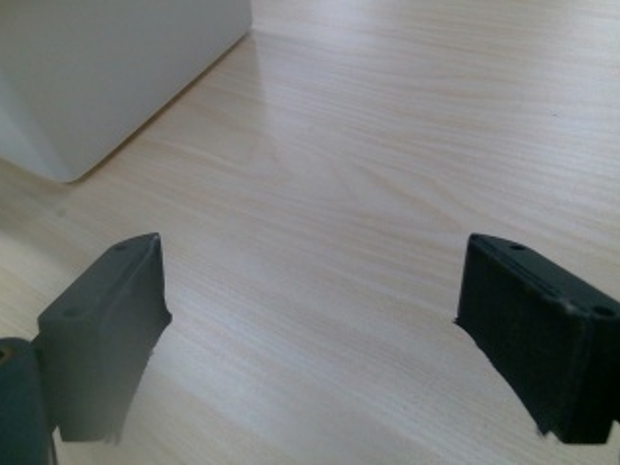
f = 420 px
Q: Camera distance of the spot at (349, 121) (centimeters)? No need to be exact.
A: Approx. 28 cm.
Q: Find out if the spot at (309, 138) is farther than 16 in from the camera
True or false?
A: False.
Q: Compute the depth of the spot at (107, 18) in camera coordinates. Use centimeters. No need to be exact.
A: Approx. 22 cm.
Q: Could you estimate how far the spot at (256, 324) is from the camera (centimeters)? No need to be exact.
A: Approx. 19 cm.
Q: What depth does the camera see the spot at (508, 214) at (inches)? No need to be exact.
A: Approx. 9 in.
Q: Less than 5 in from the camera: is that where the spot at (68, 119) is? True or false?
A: False.
